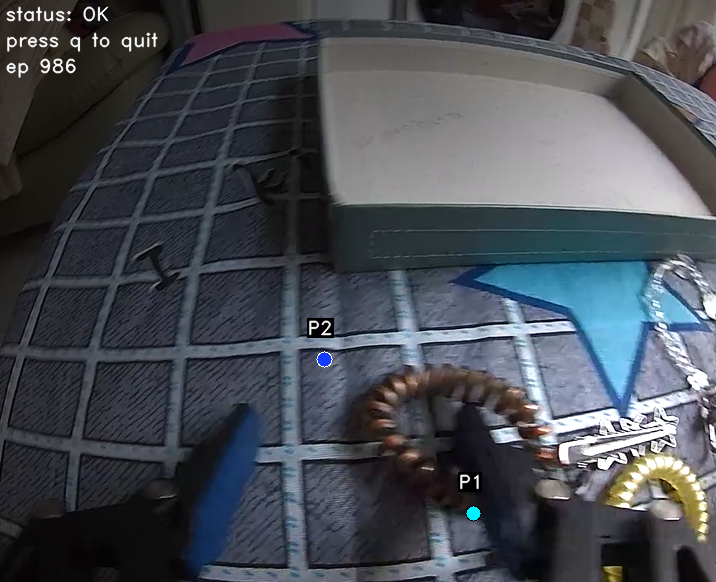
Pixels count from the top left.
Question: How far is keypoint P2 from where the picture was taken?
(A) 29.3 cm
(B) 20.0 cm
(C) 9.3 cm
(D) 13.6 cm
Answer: D

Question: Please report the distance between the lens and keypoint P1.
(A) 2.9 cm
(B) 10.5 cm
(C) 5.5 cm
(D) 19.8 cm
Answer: B

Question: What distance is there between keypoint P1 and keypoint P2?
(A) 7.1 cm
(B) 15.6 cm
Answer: A

